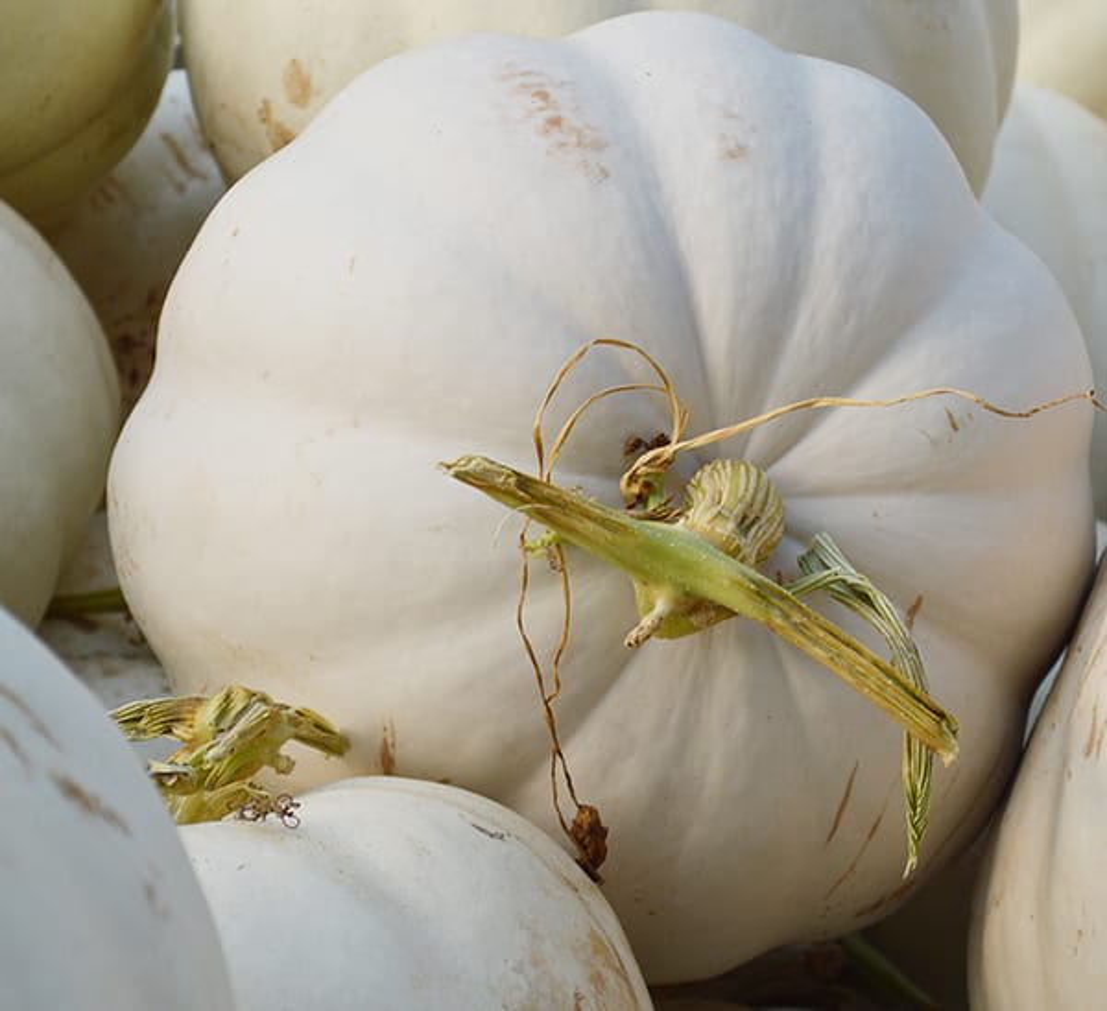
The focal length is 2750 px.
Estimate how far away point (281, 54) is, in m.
0.891
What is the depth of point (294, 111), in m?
0.897
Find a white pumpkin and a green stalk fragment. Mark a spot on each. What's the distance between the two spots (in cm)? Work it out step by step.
White pumpkin: at (464, 353), depth: about 71.3 cm
Green stalk fragment: at (709, 585), depth: about 65.5 cm
Offset across the image: about 8.4 cm
Depth offset = 71.3 - 65.5 = 5.8 cm
Distance = sqrt(offset across the image^2 + depth offset^2) = sqrt(8.4^2 + 5.8^2) = 10.2 cm
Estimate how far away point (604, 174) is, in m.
0.732
